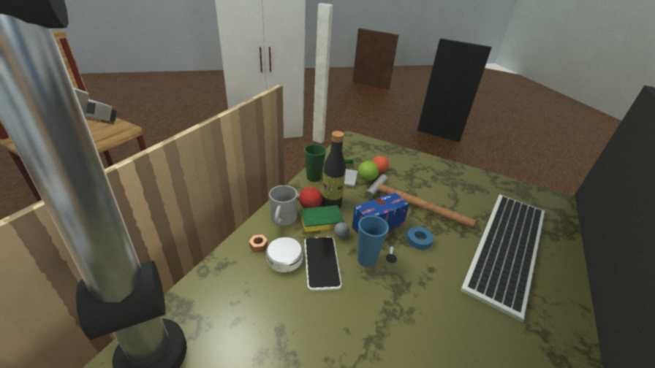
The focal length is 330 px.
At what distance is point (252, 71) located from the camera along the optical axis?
2.230 metres

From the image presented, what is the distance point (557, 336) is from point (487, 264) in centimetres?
19.0

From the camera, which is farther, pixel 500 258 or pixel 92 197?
pixel 500 258

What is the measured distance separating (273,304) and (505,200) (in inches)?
29.92

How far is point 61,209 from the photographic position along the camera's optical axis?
1.200ft

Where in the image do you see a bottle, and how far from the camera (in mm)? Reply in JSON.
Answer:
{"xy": [334, 173], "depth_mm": 872}

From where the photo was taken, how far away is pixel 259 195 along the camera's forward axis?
1538 mm

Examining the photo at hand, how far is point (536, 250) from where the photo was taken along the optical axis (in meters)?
0.851

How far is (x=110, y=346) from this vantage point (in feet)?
1.978

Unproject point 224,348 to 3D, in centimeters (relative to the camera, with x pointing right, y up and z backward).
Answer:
(-19.2, -30.5, -61.2)

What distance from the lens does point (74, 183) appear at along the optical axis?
359 millimetres

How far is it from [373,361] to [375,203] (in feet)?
1.245

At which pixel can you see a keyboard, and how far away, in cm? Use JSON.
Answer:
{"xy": [506, 258], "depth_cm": 81.8}

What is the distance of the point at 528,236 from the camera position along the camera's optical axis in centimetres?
88.8

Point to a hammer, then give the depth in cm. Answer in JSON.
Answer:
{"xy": [418, 202], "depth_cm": 97.0}

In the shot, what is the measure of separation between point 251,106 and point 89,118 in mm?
686

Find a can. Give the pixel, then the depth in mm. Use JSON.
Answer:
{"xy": [284, 255], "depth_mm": 758}

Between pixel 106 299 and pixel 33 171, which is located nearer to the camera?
pixel 33 171

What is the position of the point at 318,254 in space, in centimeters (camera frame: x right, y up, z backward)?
(-2.2, -17.1, -80.1)

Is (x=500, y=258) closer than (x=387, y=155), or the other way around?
(x=500, y=258)

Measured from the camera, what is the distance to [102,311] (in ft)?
1.455
